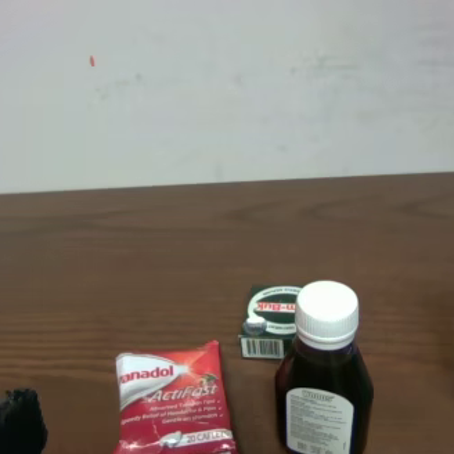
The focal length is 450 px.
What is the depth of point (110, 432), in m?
0.29
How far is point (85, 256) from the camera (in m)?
0.48
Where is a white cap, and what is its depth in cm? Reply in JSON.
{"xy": [325, 299], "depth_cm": 21.4}
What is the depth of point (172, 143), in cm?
59.4
